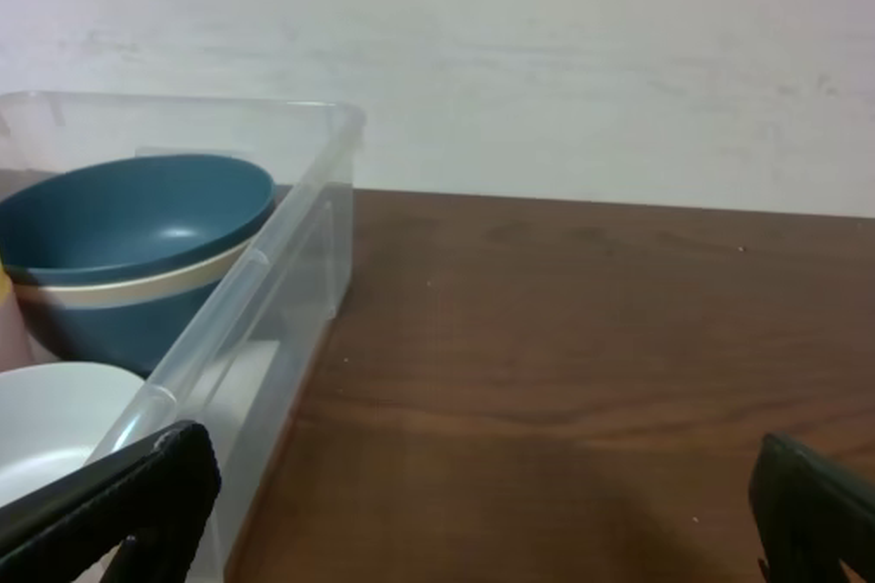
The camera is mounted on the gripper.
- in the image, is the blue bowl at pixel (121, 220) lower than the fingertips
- No.
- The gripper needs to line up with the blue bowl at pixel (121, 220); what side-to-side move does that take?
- Maybe 25.2 cm left.
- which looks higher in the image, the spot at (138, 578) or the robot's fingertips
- The robot's fingertips are higher in the image.
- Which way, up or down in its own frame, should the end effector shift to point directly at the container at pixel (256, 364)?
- You'd move down.
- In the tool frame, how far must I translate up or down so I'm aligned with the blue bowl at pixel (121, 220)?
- The gripper should go 6.1 cm down.
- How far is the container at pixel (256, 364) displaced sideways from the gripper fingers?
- Probably 9.7 cm left.
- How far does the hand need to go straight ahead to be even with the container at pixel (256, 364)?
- Approximately 13.4 cm.
